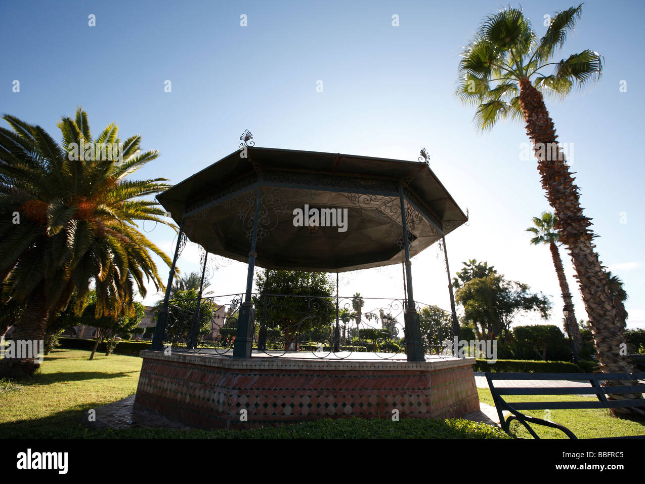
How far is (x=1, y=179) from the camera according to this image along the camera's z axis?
35.4 ft

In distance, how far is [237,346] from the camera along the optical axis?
18.0 ft

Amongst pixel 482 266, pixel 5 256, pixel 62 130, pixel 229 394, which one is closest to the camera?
pixel 229 394

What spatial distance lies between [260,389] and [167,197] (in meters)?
5.95

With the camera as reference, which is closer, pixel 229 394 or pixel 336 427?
pixel 336 427

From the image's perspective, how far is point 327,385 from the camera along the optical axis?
5.26 metres

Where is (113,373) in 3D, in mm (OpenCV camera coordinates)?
(-10517, 6584, 14971)

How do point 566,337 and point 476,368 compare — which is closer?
point 476,368

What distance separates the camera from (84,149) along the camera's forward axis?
11457mm

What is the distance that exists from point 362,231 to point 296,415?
6461 millimetres

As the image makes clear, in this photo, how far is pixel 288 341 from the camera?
10.4m

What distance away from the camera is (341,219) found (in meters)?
9.38

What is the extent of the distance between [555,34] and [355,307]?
11822 mm

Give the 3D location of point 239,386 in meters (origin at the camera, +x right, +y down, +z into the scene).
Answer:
(-1.40, 2.43, 5.04)

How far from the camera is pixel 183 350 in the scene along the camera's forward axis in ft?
25.9

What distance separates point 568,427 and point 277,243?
932 centimetres

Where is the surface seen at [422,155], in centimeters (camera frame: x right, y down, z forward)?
(225, -197, 681)

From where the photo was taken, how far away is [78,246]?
401 inches

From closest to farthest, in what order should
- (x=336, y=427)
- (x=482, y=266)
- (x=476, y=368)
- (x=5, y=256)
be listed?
(x=336, y=427), (x=5, y=256), (x=476, y=368), (x=482, y=266)

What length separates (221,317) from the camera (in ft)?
22.5

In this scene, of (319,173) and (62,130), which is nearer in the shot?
(319,173)

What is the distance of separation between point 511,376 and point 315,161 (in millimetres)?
5306

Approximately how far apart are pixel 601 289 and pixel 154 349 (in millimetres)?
12353
